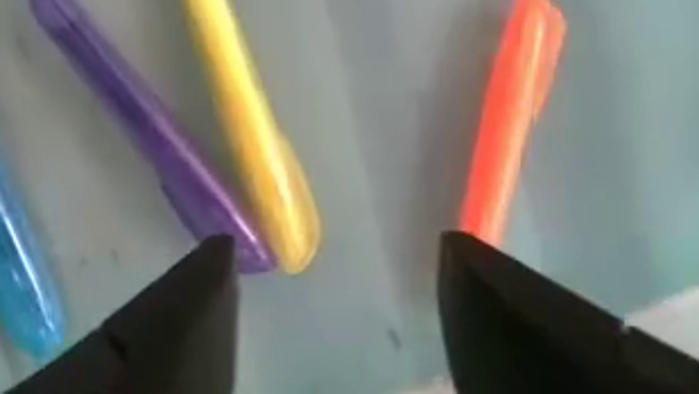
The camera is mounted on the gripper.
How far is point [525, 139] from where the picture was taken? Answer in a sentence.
The depth is 20.7 cm.

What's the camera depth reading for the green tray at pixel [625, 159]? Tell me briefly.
22.0 cm.

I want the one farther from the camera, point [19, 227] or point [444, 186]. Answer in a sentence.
That's point [444, 186].

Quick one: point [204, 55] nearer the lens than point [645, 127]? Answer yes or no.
yes

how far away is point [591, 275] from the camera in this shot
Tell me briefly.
About 22.4 cm from the camera.

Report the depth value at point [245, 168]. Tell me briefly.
Maybe 18.2 cm.

